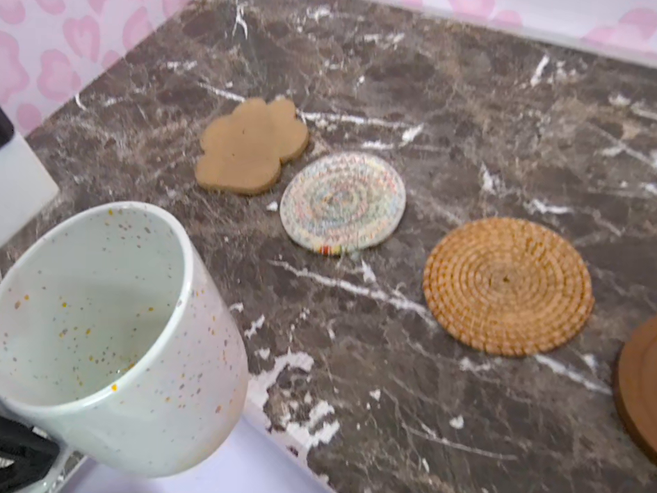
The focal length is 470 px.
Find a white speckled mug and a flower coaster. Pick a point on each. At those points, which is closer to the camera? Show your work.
White speckled mug: pixel (116, 338), depth ≈ 25.1 cm
Flower coaster: pixel (250, 147), depth ≈ 47.1 cm
Depths: 25.1 < 47.1
Closer: white speckled mug
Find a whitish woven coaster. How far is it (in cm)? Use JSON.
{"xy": [342, 200], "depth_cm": 40.5}
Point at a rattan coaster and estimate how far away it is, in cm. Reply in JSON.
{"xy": [507, 287], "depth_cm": 32.8}
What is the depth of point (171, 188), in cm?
48.0
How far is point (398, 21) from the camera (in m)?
0.527
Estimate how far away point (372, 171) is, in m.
0.412
